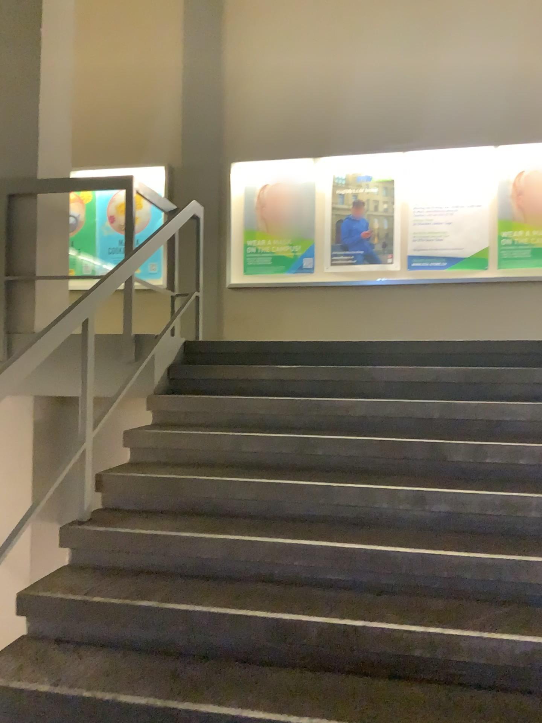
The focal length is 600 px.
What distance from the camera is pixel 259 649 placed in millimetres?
1979

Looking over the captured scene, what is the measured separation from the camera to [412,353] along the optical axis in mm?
3602

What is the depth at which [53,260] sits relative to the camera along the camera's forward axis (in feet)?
12.1

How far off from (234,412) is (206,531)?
84 centimetres

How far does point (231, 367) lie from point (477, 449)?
1.50 metres

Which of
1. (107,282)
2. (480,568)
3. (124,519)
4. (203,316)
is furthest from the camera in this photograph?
(203,316)

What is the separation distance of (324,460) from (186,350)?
153cm

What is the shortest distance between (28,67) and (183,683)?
3.48 m

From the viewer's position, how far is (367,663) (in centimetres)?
191

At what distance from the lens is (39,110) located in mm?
3633

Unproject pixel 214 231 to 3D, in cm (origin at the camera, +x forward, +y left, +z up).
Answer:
(404, 37, 82)

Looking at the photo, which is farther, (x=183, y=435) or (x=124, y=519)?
(x=183, y=435)

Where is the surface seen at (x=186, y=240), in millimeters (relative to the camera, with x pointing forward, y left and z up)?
(3949, 548, 744)

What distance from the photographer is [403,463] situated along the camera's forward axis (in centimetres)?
268

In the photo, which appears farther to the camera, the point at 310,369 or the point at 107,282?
the point at 310,369

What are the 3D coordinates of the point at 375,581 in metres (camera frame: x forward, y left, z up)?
(2.16, -0.38, -0.82)

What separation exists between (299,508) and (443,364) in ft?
4.47

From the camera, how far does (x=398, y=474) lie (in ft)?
8.55

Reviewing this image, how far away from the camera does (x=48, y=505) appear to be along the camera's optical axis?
3.50m

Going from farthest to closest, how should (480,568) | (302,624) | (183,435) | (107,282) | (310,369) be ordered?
(310,369)
(183,435)
(107,282)
(480,568)
(302,624)

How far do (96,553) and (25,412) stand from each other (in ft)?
4.65

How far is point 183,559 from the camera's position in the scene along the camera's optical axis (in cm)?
232

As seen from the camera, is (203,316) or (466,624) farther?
(203,316)
